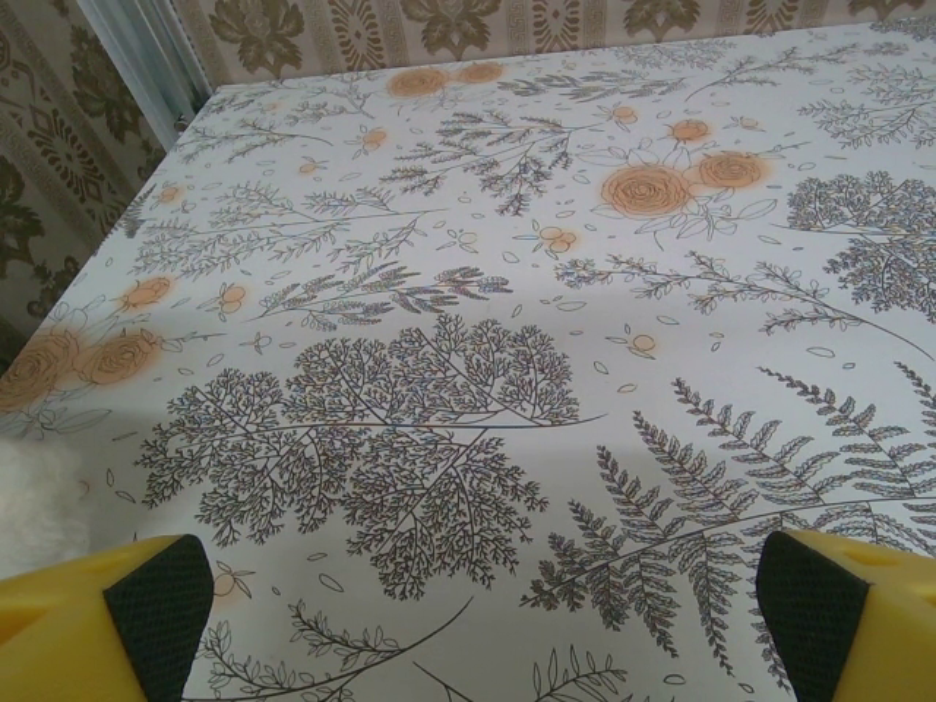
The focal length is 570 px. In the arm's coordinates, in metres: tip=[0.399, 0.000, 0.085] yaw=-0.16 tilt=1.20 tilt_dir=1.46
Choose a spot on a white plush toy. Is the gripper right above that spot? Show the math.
White plush toy: pixel (44, 503)
Spot straight below the gripper: (514, 670)
Gap right in the image: about -0.110 m
Gap up in the image: about 0.027 m
Image right, in the arm's axes = (cos(yaw), sin(yaw)) = (cos(-0.16), sin(-0.16)) = (0.987, -0.159)
Image up, in the arm's axes = (-sin(yaw), cos(yaw)) = (0.159, 0.987)
Move = gap right * image right + gap up * image up = -0.110 * (0.987, -0.159) + 0.027 * (0.159, 0.987) = (-0.104, 0.044) m
Target = tip + move = (0.399, 0.000) + (-0.104, 0.044) = (0.295, 0.044) m
Length of the move = sqrt((-0.104)^2 + 0.044^2) = 0.113 m
Lined up (within 0.02 m)? 0.113 >= 0.02, so no
